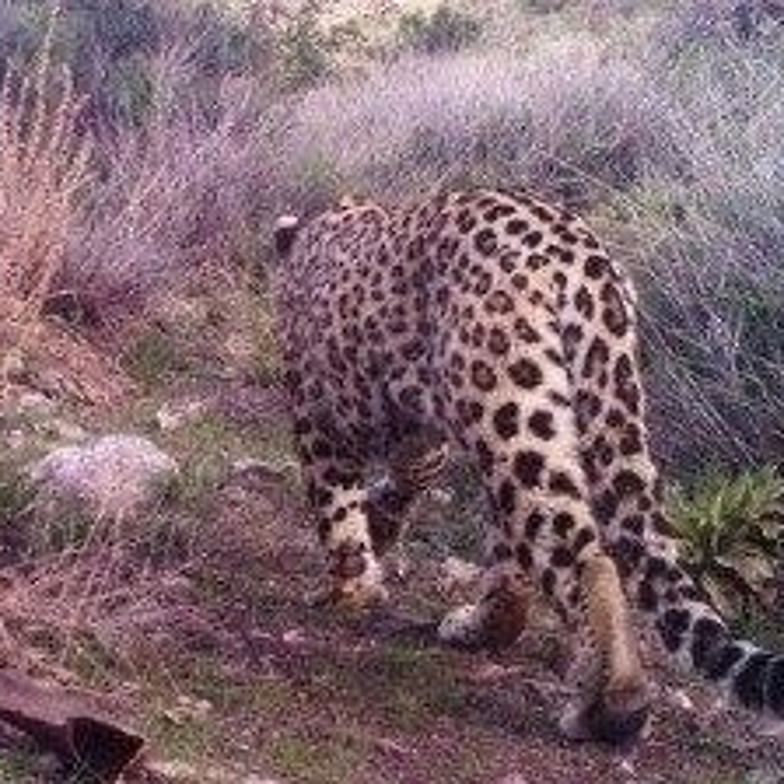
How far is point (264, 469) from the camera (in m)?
4.188
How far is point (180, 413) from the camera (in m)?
3.988
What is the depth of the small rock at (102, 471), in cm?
358.4
